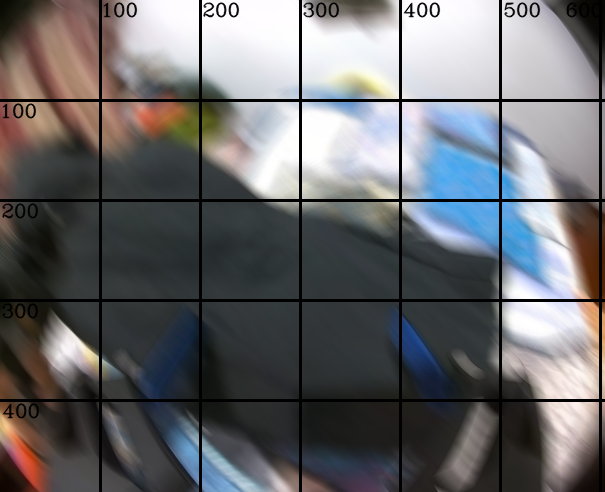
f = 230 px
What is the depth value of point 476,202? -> around 31.2 cm
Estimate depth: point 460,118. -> around 38.1 cm
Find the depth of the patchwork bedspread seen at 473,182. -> around 33.3 cm
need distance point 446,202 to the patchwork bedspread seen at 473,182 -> around 9.9 cm
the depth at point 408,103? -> around 44.3 cm
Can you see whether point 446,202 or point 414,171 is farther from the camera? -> point 414,171
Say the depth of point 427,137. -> around 38.8 cm
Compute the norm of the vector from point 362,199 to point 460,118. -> around 36.8 cm
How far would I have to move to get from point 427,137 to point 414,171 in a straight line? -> around 10.3 cm
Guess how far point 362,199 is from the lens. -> around 33.9 cm
